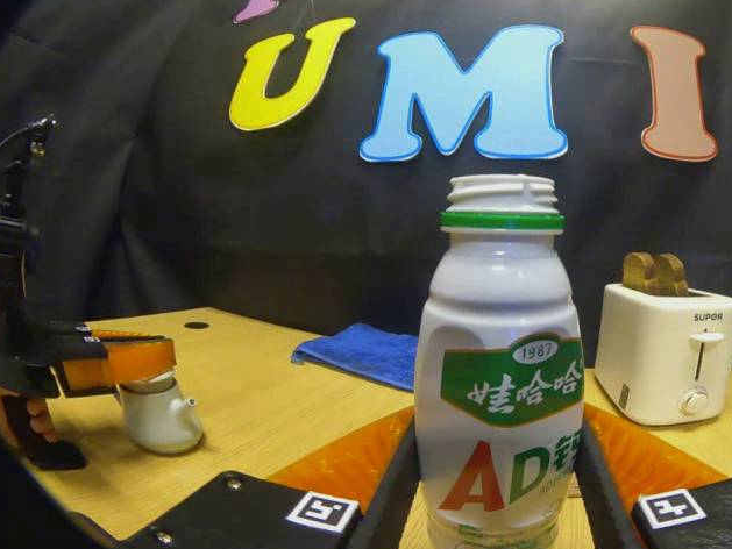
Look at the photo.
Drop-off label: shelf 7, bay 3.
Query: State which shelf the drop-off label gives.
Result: The drop-off label gives shelf 7.
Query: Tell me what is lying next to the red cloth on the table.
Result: The cloth on the table is blue, not red, and the white bottle stands in front of its right end in this view.
Query: how far away is the toaster at pixel (667, 351) from the camera in this shot
Result: About 0.26 metres.
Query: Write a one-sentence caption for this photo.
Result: A gripper holds a white plastic bottle above a table, with a small pot, a cloth and kitchen items around it and big colourful letters on the wall behind.
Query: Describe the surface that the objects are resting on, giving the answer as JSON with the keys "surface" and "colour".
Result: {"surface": "wooden tabletop", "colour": "light brown"}
Query: How much more distant from the viewpoint is the surface at (388, 119) than the surface at (659, 218)?
Result: About 0.16 metres.
Query: Which is the far one, the surface at (434, 44) or the surface at (677, 133)?
Result: The surface at (434, 44).
Query: Estimate the camera's range to the surface at (477, 313).
Result: About 0.09 metres.
